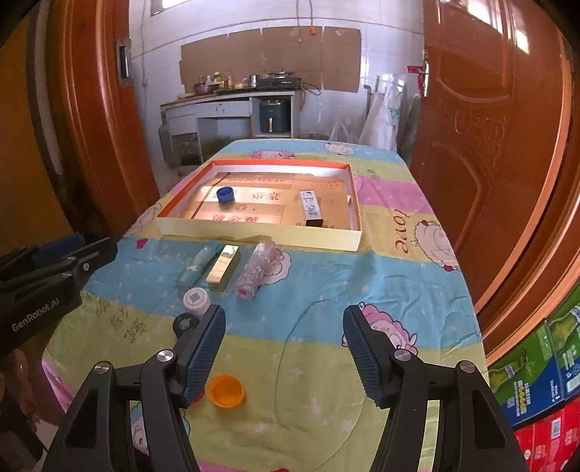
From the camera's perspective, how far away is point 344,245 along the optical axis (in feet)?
0.97

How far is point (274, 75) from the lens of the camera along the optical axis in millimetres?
1491

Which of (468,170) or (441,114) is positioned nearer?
(468,170)

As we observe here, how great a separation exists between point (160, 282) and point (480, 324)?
783mm

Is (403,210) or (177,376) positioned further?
(403,210)

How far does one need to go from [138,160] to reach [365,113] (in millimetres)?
2058

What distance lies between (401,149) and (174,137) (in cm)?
197.1

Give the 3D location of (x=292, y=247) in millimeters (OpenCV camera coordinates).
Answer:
(4, 15, 307)

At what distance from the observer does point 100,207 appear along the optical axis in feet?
0.96

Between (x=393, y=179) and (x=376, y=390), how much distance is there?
1.664 ft

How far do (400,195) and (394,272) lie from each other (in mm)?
219

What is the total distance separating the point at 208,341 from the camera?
0.09m

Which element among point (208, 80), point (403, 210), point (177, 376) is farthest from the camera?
point (208, 80)

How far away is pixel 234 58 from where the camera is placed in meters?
1.74

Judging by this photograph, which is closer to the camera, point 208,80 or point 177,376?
point 177,376

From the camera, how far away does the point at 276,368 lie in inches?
7.17

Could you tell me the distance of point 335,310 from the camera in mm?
230

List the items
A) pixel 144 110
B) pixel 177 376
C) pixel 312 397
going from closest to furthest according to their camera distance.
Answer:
pixel 177 376 < pixel 312 397 < pixel 144 110

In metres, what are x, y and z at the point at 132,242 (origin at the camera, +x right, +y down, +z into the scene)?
(-0.255, 0.008, 0.317)

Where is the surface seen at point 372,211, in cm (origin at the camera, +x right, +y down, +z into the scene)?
(13.9, -4.1, 37.5)

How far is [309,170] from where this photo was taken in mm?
469

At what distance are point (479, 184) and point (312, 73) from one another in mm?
1864

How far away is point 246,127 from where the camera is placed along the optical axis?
1947 millimetres
